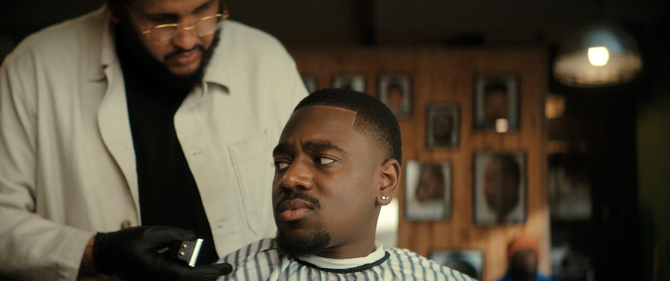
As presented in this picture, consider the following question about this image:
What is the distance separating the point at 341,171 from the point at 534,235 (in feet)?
11.6

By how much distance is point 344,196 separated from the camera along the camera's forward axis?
1064mm

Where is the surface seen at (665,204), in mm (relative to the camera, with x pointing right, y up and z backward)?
(2238, -436, -3381)

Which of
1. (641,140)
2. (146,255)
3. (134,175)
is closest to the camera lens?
(146,255)

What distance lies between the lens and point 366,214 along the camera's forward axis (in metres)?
1.12

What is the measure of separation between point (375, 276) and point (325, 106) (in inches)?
15.9

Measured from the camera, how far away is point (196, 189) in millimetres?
1308

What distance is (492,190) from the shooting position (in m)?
4.18

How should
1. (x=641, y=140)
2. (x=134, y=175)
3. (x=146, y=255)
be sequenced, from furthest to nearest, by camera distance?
(x=641, y=140) > (x=134, y=175) > (x=146, y=255)

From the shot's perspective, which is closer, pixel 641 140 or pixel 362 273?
pixel 362 273

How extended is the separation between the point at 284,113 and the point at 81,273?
2.09 feet

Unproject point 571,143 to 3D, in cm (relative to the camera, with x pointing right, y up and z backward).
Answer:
(196, -2, -413)

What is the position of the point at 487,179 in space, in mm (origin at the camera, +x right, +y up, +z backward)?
(1280, -328, -4184)

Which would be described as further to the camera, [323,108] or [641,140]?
[641,140]

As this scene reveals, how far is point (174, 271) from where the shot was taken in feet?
3.28

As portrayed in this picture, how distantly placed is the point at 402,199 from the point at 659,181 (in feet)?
6.10

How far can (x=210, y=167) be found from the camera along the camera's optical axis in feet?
4.26

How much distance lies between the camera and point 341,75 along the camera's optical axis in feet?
14.1

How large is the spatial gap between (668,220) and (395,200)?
190 centimetres

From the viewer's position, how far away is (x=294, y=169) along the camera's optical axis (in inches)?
41.6

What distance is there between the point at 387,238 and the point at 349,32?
5.66 feet

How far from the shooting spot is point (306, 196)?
3.42 ft

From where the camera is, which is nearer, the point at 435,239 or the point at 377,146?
the point at 377,146
